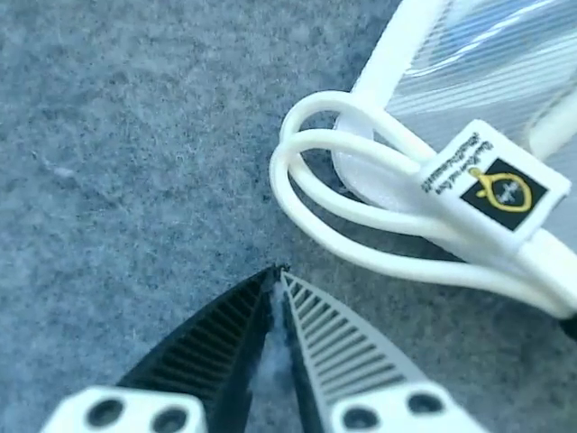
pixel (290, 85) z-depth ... 14.4cm
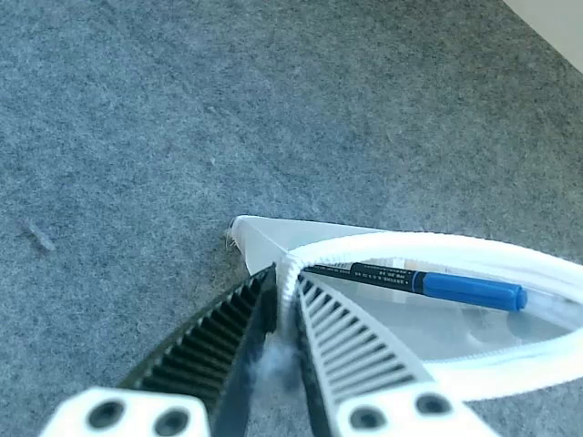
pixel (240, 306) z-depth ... 11.9cm
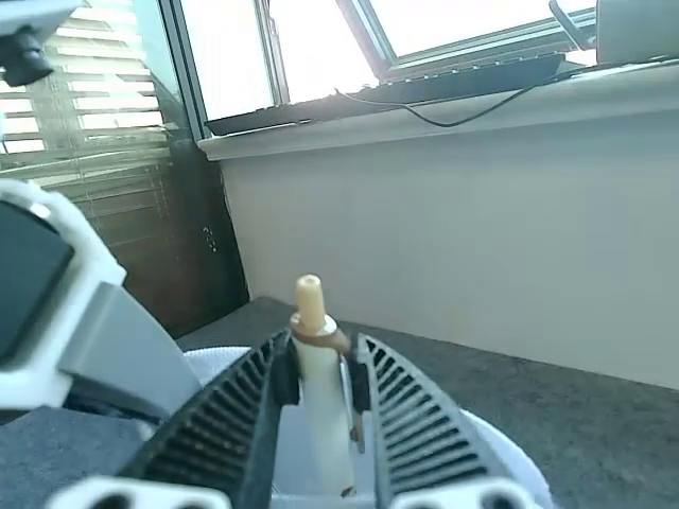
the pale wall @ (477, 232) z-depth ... 49.4cm
